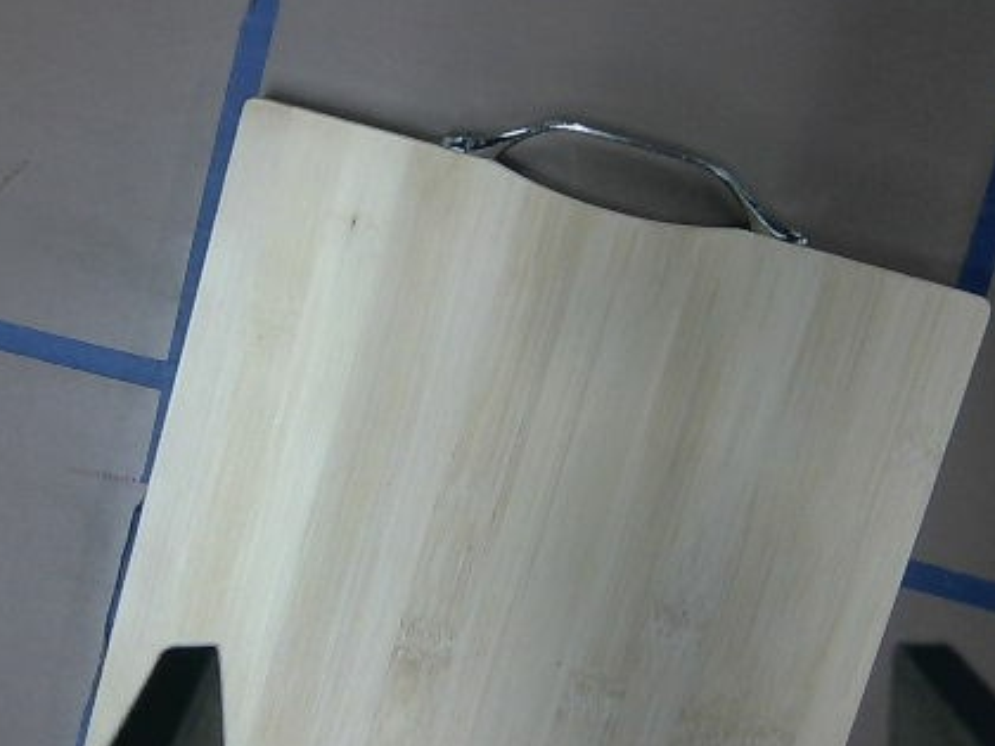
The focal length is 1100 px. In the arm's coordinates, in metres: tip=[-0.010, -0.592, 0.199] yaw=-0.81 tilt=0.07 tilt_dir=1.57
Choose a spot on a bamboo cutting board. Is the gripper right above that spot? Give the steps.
Bamboo cutting board: at (574, 491)
Where the gripper would land: (533, 422)
Gap right in the image ≈ 0.013 m
Gap up in the image ≈ -0.023 m
Image right, in the arm's axes = (cos(yaw), sin(yaw)) = (cos(-0.81), sin(-0.81)) = (0.689, -0.724)
Image up, in the arm's axes = (-sin(yaw), cos(yaw)) = (0.724, 0.689)
Move = gap right * image right + gap up * image up = 0.013 * (0.689, -0.724) + (-0.023) * (0.724, 0.689) = (-0.008, -0.025) m
Target = tip + move = (-0.010, -0.592) + (-0.008, -0.025) = (-0.018, -0.617) m
Distance to move = sqrt((-0.008)^2 + (-0.025)^2) = 0.026 m
Lined up (within 0.02 m)? 0.026 >= 0.02, so no
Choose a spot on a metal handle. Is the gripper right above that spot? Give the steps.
Metal handle: at (664, 150)
Where the gripper would land: (533, 422)
Gap right in the image ≈ 0.042 m
Gap up in the image ≈ 0.085 m
Image right, in the arm's axes = (cos(yaw), sin(yaw)) = (cos(-0.81), sin(-0.81)) = (0.689, -0.724)
Image up, in the arm's axes = (-sin(yaw), cos(yaw)) = (0.724, 0.689)
Move = gap right * image right + gap up * image up = 0.042 * (0.689, -0.724) + 0.085 * (0.724, 0.689) = (0.090, 0.028) m
Target = tip + move = (-0.010, -0.592) + (0.090, 0.028) = (0.080, -0.564) m
Distance to move = sqrt(0.090^2 + 0.028^2) = 0.094 m
Lined up (within 0.02 m)? 0.094 >= 0.02, so no
